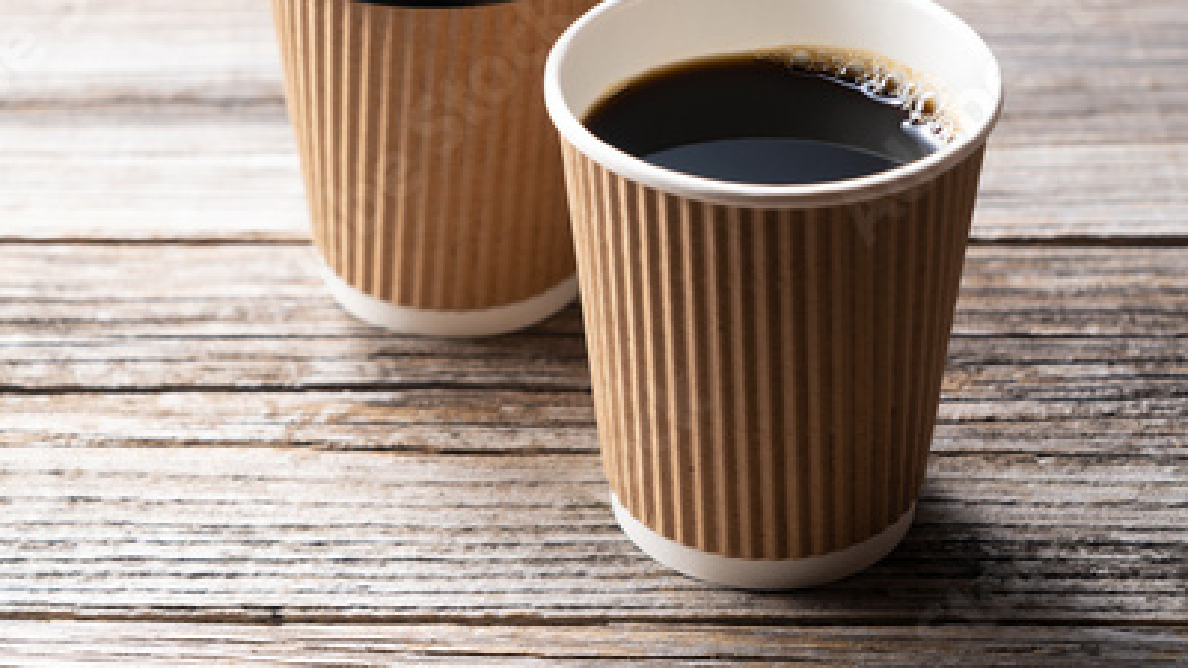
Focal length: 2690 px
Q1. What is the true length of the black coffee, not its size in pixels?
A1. 66mm.

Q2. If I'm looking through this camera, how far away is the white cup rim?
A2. 451mm.

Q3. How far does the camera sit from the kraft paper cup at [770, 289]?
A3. 464mm.

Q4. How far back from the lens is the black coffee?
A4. 502mm.

